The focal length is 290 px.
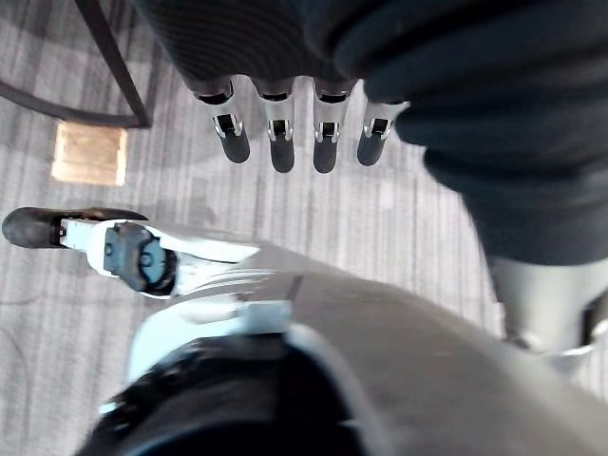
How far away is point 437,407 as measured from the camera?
0.080 metres

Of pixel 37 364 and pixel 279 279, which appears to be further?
pixel 37 364

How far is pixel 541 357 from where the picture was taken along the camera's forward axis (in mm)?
115

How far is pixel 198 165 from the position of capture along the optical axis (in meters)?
0.581

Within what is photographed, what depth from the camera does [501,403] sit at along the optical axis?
0.081m

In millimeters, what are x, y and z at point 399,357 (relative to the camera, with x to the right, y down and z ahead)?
(30, 42, 99)

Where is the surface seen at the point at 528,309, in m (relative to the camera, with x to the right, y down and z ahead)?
(0.081, 0.027, 0.107)

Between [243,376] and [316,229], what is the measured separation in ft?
1.744

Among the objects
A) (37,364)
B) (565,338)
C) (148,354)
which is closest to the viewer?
(565,338)

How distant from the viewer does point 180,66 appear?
3.17 inches

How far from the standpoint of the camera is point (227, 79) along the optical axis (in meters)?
0.092

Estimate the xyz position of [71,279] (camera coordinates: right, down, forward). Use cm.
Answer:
(-43.7, 7.8, 52.3)

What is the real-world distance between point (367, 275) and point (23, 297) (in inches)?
25.60

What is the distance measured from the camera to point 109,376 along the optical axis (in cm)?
51.9

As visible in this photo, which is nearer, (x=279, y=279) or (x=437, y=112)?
(x=437, y=112)

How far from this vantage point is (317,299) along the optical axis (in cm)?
13.9

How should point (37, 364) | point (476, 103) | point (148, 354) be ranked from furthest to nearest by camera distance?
point (37, 364) > point (148, 354) > point (476, 103)

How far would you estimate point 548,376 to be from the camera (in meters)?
0.097

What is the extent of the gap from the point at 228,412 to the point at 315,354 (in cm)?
3.4

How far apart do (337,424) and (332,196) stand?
582 mm

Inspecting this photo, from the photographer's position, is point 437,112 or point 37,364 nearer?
point 437,112

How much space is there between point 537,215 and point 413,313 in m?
0.067

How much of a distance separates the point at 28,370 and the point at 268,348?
637mm
